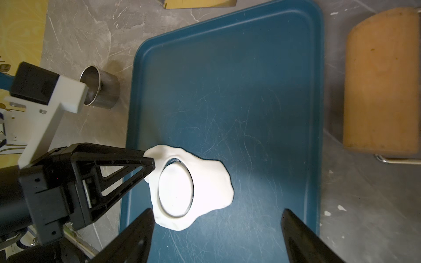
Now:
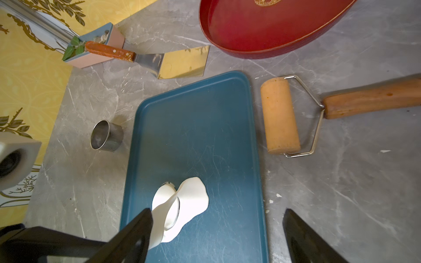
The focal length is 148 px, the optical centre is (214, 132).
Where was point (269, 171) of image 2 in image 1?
[331, 172]
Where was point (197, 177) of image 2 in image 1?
[219, 162]
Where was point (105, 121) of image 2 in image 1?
[94, 68]
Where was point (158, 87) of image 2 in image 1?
[164, 21]
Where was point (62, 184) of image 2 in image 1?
[58, 138]
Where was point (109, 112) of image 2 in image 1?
[101, 55]
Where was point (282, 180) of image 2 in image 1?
[353, 189]
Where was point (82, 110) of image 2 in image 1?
[68, 49]
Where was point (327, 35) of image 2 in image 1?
out of view
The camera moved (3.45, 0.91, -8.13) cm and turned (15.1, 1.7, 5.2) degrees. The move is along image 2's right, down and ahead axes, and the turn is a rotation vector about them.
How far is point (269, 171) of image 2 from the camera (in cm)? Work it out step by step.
Same point in image 1: (331, 172)
Lens distortion: small
Without the rotation = (331, 172) rotated by (-15.1, -1.7, -5.2) degrees = (341, 204)
Parallax in x = 341 − 269 = 72 px
Pixels from centre = 341 − 214 = 127 px
Depth = (focal length × move right − pixels from centre × move ahead) ÷ parallax = (148 × 3.45 − 127 × (-8.13)) ÷ 72 = (510.6 − (-1032.51)) ÷ 72 = 1543.11 ÷ 72 = 21.4 cm
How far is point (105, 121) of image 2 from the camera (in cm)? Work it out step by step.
Same point in image 1: (94, 68)
Lens distortion: small
Without the rotation = (94, 68) rotated by (-15.1, -1.7, -5.2) degrees = (91, 120)
Parallax in x = 91 − 105 = -14 px
Pixels from centre = 91 − 214 = -123 px
Depth = (focal length × move right − pixels from centre × move ahead) ÷ parallax = (148 × 3.45 − (-123) × (-8.13)) ÷ (-14) = (510.6 − 999.99) ÷ (-14) = -489.39 ÷ (-14) = 35.0 cm
